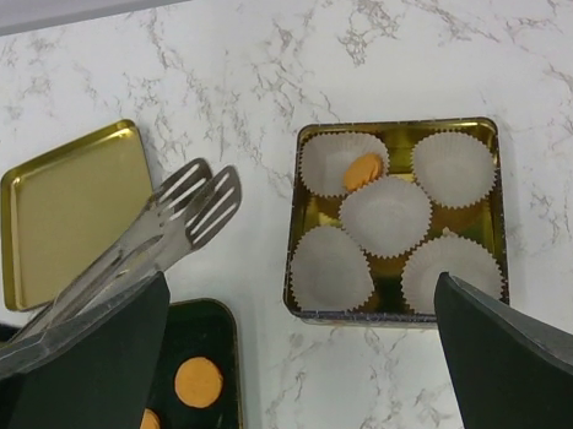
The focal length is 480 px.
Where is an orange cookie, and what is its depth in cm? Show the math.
Pixel: (199, 379)
Edge pixels: (180, 365), (215, 400)
Size in pixels = sqrt((215 - 180)^2 + (400 - 365)^2) = 49 px
Actual size ≈ 4.3 cm
Distance = focal length * actual size / size in pixels = 480 * 4.3 / 49 = 42.1 cm
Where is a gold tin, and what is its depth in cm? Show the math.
Pixel: (70, 199)
Edge pixels: (1, 247), (151, 181)
Size in pixels = sqrt((151 - 1)^2 + (247 - 181)^2) = 164 px
Actual size ≈ 17.6 cm
Distance = focal length * actual size / size in pixels = 480 * 17.6 / 164 = 51.5 cm
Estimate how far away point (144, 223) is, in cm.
28.3
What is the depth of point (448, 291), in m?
0.137
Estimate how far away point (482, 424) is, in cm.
11.1
